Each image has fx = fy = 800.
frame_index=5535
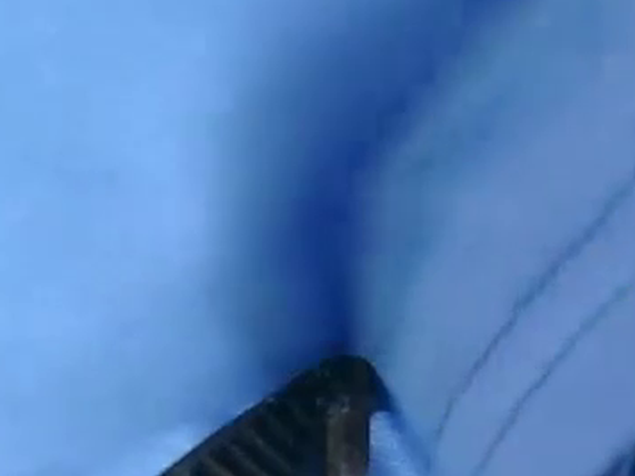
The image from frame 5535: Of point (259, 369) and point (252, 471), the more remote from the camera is point (259, 369).
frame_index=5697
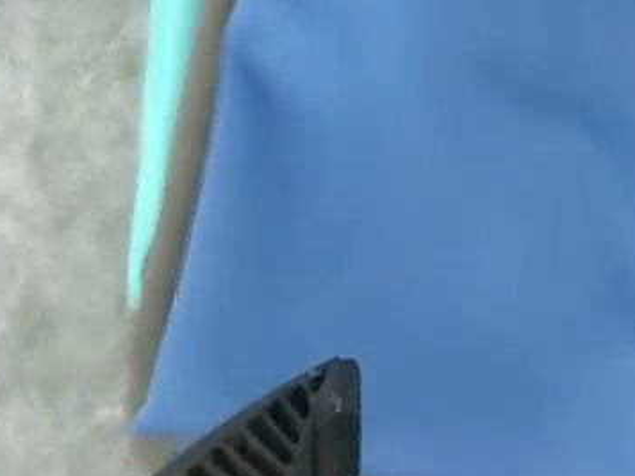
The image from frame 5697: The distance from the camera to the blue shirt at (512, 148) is 20.5 centimetres.
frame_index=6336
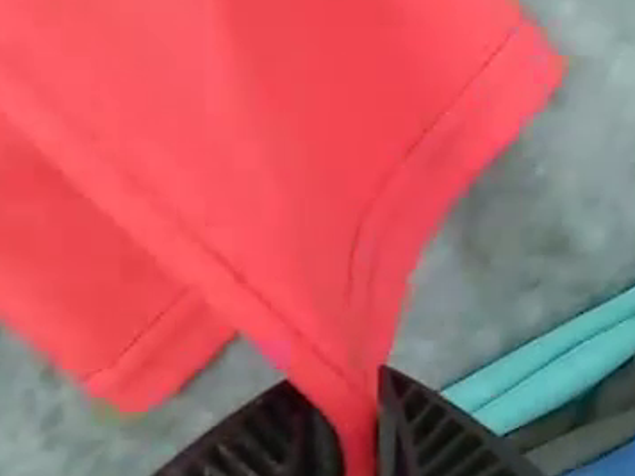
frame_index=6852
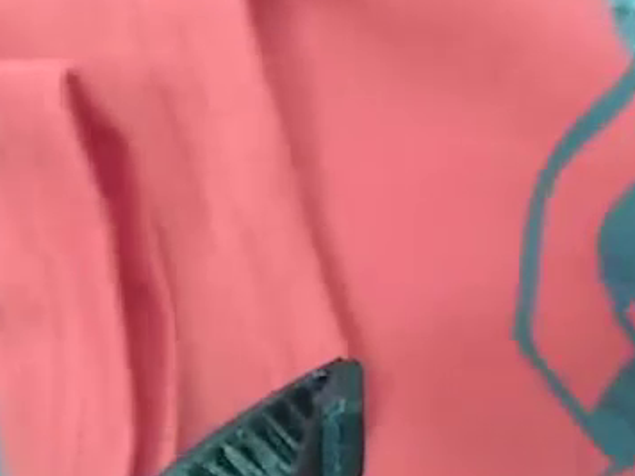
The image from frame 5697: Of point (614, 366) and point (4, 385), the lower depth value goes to point (614, 366).
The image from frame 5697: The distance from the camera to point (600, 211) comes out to 20.6 centimetres.
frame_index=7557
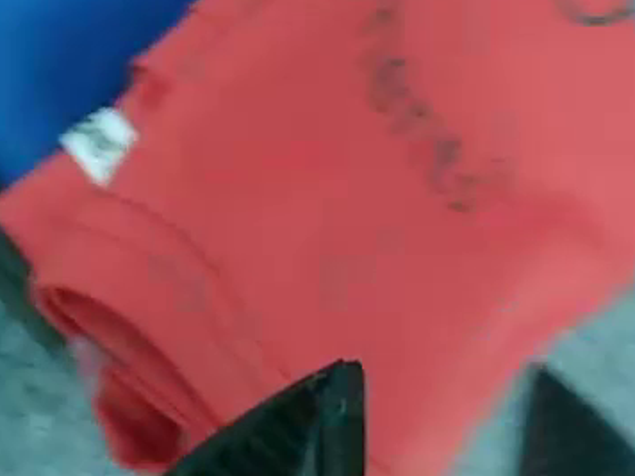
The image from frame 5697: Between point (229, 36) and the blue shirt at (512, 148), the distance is 7.6 centimetres.
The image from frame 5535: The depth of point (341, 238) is 11.4 centimetres.
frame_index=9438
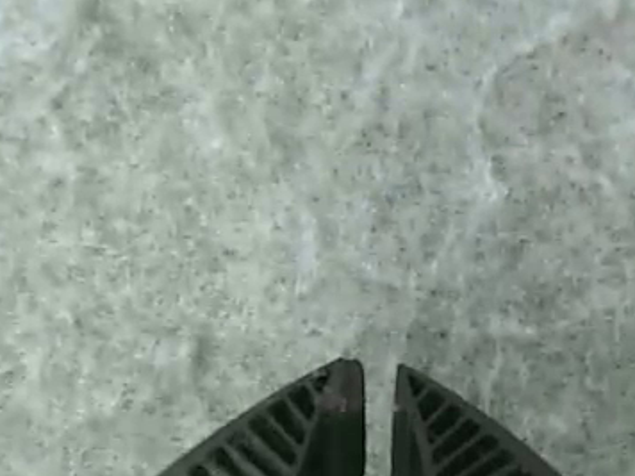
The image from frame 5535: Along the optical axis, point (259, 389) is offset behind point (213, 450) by 2.2 centimetres.
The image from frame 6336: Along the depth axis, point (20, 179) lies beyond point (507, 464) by 8.6 centimetres.
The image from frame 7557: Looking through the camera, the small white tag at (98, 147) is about 15.3 centimetres away.
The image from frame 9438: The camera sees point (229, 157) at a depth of 14.7 centimetres.
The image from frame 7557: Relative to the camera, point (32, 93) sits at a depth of 15.0 centimetres.
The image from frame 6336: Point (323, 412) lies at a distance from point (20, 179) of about 10.3 centimetres.
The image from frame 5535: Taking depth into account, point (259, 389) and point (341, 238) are 3.1 centimetres apart.
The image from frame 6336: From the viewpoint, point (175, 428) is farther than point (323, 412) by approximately 10.4 centimetres.
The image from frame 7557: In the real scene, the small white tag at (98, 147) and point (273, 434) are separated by 6.7 centimetres, point to point.
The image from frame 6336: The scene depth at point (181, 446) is 22.7 centimetres.
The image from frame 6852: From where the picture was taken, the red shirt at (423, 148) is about 14.9 centimetres away.
